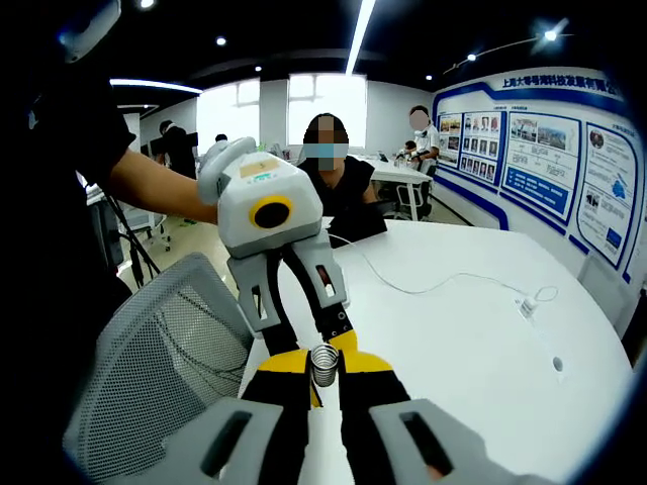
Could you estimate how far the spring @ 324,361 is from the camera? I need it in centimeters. approximately 11.0 cm
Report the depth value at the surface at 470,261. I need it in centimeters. approximately 53.4 cm
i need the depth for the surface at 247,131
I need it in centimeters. approximately 395.2 cm
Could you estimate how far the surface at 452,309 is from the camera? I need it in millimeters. approximately 370 mm
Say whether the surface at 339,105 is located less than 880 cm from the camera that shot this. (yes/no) yes
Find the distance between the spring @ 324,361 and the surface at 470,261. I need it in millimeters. approximately 605 mm
